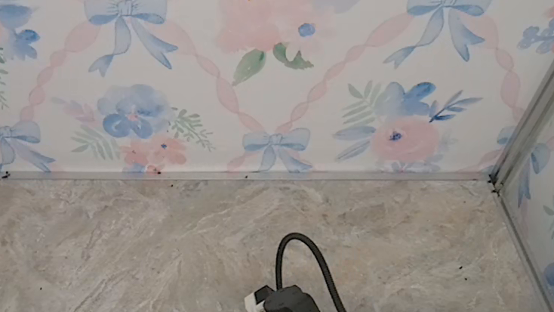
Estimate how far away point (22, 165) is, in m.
1.25
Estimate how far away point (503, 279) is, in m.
1.07
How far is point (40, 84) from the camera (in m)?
1.09
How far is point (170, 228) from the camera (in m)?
1.15
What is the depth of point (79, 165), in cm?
124.6
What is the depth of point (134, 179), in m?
1.24
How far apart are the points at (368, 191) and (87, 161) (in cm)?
61.3
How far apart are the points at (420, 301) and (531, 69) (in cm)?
48.8
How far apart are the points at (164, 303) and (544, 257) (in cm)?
76.3
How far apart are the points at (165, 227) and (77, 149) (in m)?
0.27
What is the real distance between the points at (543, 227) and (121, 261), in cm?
84.2
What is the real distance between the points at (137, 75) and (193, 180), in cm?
26.2
